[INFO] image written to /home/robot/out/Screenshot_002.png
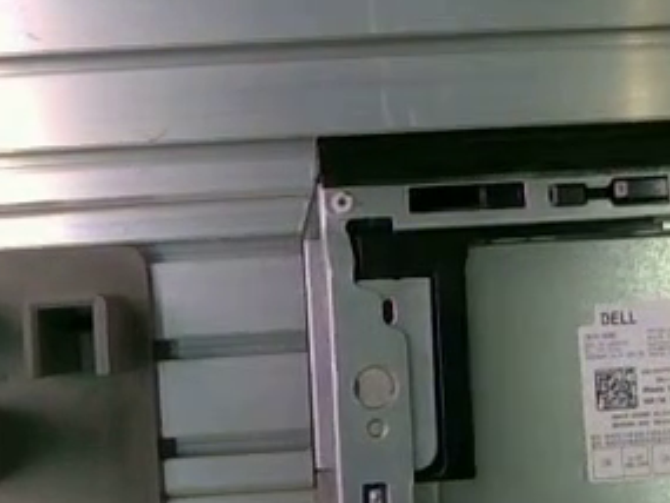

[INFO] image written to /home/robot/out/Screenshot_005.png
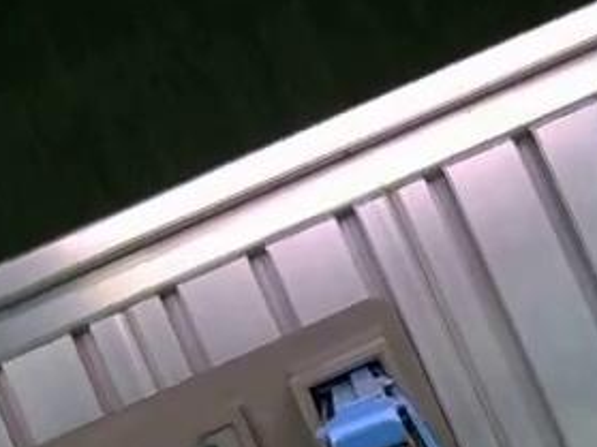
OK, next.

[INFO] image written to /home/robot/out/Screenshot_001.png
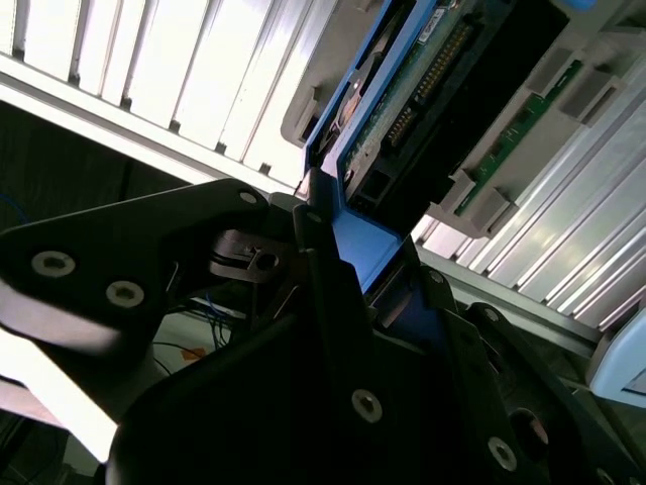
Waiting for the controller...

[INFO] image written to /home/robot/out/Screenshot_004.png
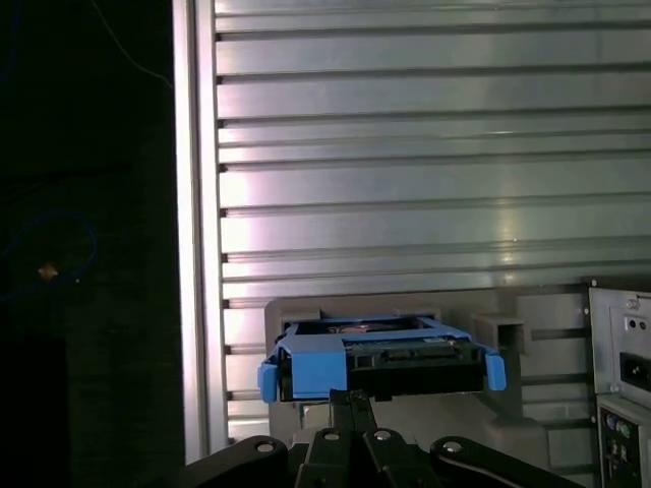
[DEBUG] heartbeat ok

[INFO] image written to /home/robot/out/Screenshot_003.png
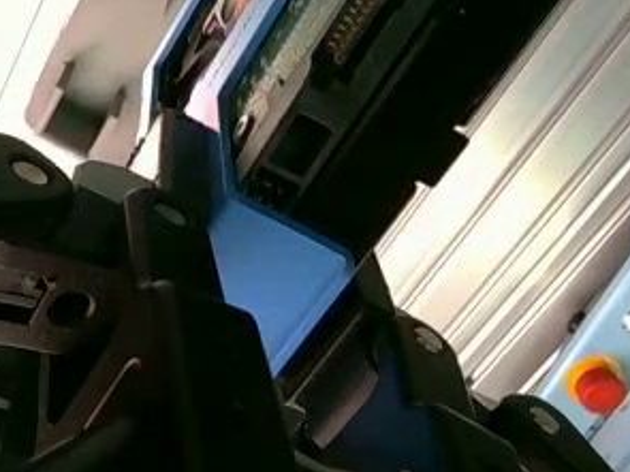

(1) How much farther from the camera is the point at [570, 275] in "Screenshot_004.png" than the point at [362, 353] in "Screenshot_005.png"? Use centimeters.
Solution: 5.4 centimeters
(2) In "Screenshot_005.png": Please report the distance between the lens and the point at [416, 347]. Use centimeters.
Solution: 34.4 centimeters
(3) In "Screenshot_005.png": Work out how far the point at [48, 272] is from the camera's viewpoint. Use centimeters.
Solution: 34.9 centimeters
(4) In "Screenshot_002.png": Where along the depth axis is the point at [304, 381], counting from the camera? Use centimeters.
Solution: 37.6 centimeters
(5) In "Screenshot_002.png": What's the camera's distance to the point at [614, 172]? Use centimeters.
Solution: 21.6 centimeters
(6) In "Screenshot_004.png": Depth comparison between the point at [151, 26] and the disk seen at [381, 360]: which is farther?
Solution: the point at [151, 26]
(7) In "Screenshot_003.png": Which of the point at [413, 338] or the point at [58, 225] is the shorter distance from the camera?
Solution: the point at [58, 225]
